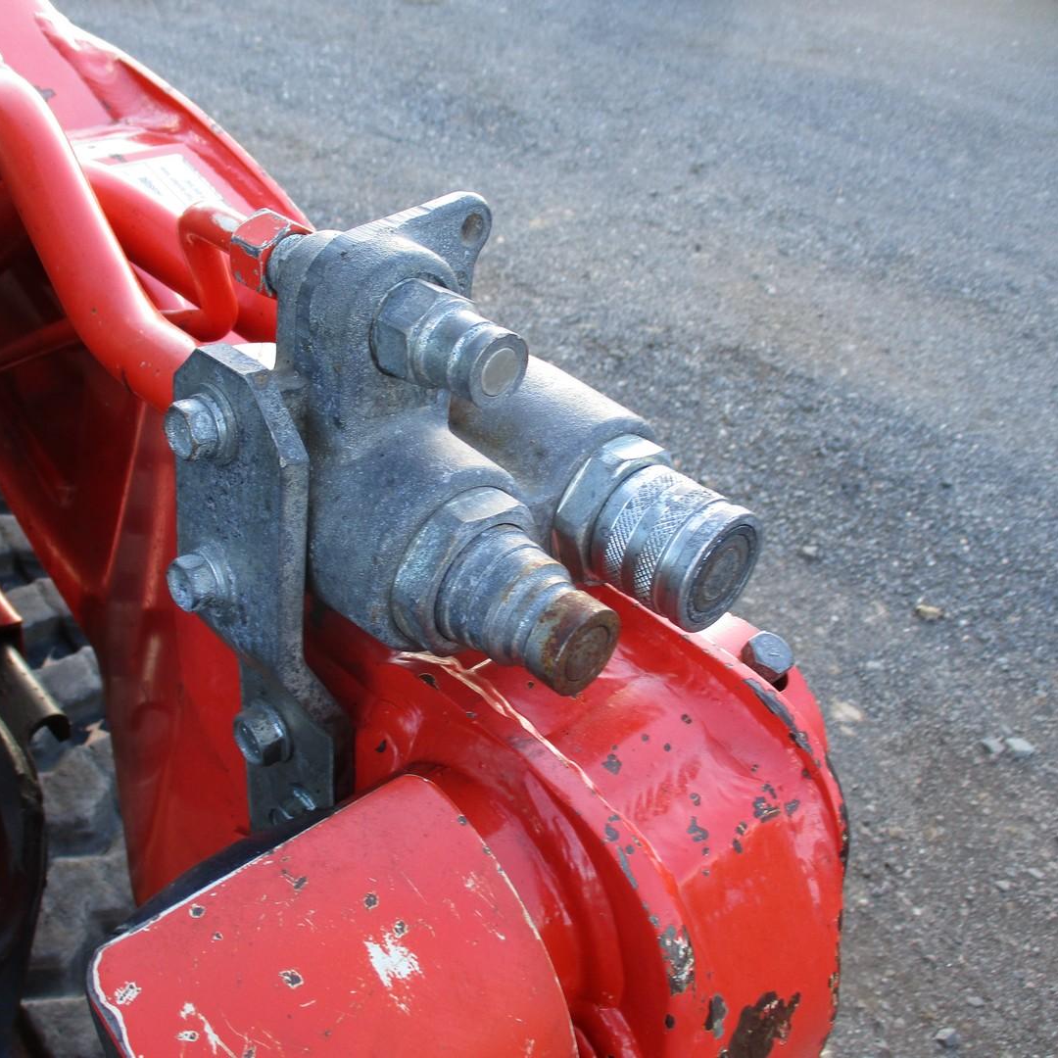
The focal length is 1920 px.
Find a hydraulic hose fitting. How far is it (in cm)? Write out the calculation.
Position in the image: (501, 594)
Opposite edges: (415, 538), (601, 664)
Size in the image = √((601 − 415)² + (664 − 538)²) = 225 px
True size ≈ 6.5 cm
Depth = focal length × true size ÷ size in the image = 1920 × 6.5 ÷ 225 = 55.5 cm
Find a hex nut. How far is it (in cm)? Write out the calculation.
Position in the image: (443, 556)
Opposite edges: (399, 629), (494, 488)
Size in the image = √((494 − 399)² + (629 − 488)²) = 170 px
True size ≈ 5.0 cm
Depth = focal length × true size ÷ size in the image = 1920 × 5.0 ÷ 170 = 56.5 cm
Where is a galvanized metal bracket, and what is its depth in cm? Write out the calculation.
Position in the image: (264, 583)
Opposite edges: (221, 346), (297, 811)
Size in the image = √((297 − 221)² + (811 − 346)²) = 471 px
True size ≈ 14.6 cm
Depth = focal length × true size ÷ size in the image = 1920 × 14.6 ÷ 471 = 59.5 cm
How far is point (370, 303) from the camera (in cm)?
55.3
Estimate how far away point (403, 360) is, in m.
0.552
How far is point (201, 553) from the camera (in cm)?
60.4
